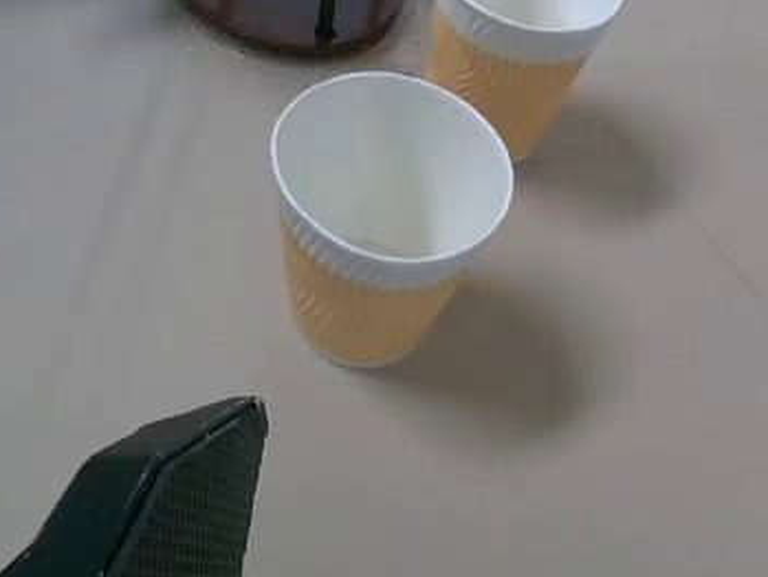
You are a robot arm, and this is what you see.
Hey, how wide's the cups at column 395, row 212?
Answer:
Looks like 7 cm.
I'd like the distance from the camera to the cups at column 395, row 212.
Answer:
It's 33 cm away.
